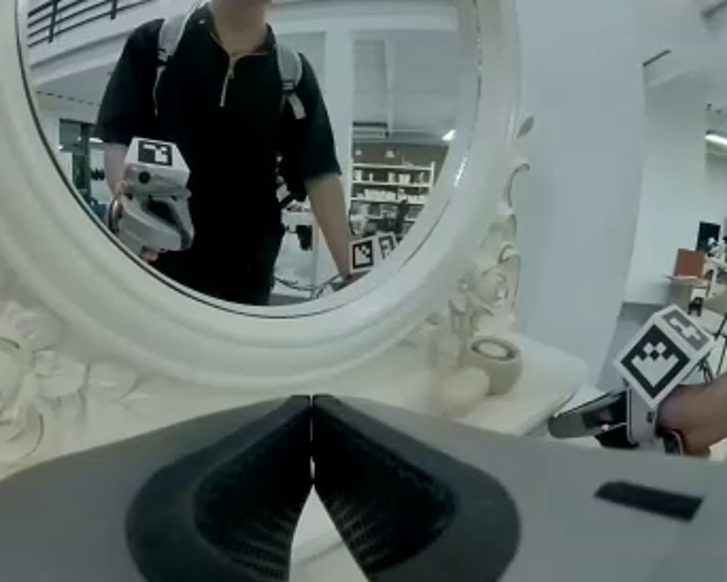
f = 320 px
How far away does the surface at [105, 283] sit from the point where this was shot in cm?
14.8 centimetres.

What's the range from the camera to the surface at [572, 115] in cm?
58.5 centimetres.

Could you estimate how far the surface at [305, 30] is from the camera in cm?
220.9 centimetres.

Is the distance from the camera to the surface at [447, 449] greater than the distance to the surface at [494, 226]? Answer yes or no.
No.

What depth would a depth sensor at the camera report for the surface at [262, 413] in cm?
9.7 centimetres.

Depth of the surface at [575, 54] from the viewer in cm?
53.8 centimetres.

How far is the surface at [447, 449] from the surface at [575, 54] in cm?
84.1 centimetres.

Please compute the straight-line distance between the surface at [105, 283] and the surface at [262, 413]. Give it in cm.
13.3 centimetres.

